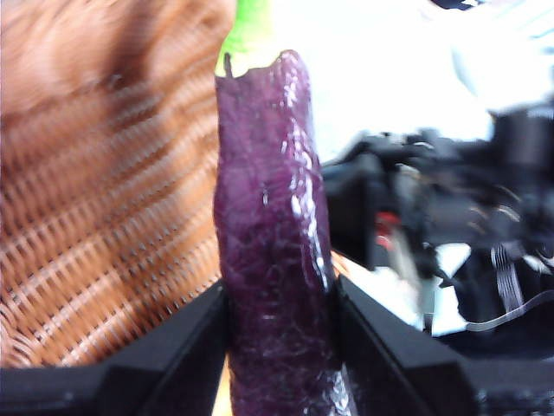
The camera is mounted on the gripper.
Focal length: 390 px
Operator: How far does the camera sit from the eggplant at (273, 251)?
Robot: Estimated at 0.106 m.
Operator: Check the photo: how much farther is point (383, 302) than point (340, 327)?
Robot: Roughly 0.237 m.
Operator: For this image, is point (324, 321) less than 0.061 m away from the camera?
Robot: no
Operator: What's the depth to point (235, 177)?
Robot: Somewhere near 0.111 m.
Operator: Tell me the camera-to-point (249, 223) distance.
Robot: It's roughly 0.108 m from the lens.
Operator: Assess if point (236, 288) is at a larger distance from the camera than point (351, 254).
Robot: no
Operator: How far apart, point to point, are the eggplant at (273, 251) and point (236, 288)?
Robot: Estimated: 0.015 m.
